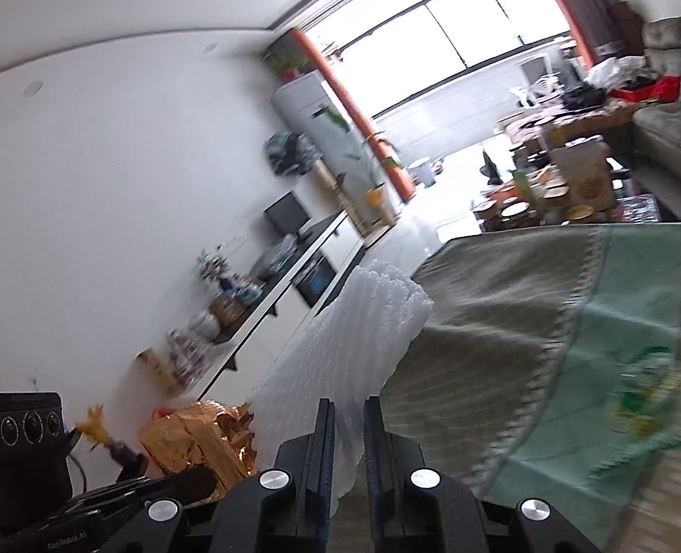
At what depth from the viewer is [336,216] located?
2.938 m

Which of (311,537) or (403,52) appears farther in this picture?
(403,52)

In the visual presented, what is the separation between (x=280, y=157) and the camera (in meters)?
2.993

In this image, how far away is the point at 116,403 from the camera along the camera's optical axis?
1.443m

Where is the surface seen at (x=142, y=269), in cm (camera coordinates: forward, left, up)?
(180.9, 110.1, 6.5)

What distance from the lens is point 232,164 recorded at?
2.623m

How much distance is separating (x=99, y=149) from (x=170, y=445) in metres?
2.245

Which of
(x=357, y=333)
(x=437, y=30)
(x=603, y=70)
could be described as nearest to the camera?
(x=357, y=333)

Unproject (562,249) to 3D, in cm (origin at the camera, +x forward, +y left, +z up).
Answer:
(27.7, -19.5, 2.8)

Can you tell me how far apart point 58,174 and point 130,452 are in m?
1.512

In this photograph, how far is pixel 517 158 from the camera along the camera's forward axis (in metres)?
1.542

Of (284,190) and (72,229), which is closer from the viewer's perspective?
(72,229)

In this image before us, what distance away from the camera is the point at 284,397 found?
0.469 ft

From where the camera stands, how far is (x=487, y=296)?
289mm

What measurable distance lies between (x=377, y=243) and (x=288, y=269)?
3.505 ft

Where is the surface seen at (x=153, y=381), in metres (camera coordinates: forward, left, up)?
(1.645, 0.975, -0.519)

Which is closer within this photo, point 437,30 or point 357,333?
point 357,333

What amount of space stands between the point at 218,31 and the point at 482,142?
10.406ft

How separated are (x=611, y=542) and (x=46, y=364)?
6.194 feet

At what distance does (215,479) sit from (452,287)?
27.2 centimetres

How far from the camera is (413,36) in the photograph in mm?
3841

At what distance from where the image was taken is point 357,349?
11.5 centimetres

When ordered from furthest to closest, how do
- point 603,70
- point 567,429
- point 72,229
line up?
point 603,70 > point 72,229 > point 567,429
